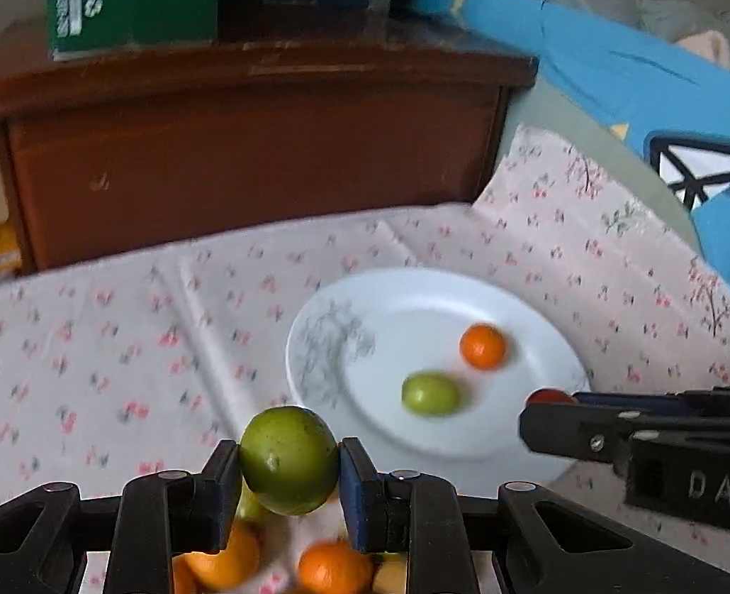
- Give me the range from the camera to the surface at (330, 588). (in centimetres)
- 20.5 cm
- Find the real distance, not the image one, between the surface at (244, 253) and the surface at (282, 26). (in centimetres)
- 20.3 cm
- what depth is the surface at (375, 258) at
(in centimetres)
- 45.0 cm
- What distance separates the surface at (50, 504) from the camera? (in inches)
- 3.0 in
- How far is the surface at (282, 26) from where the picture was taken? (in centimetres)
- 41.4 cm
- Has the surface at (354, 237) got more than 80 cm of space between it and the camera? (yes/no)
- No
